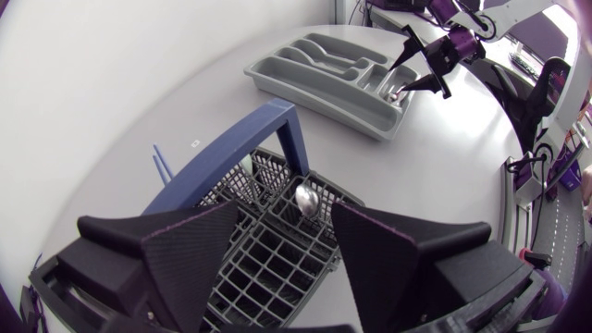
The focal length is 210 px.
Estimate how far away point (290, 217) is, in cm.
18.1
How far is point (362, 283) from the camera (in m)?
0.067
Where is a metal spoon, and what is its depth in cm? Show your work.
Position in the image: (305, 196)
Endpoints: (297, 185), (316, 214)
Span in the image = √((316 − 297)² + (214 − 185)²) = 35 px
Physical span ≈ 2.8 cm
Distance from the camera = focal length × physical span ÷ span in the image = 210 × 2.8 ÷ 35 = 16.8 cm
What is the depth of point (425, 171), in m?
0.310
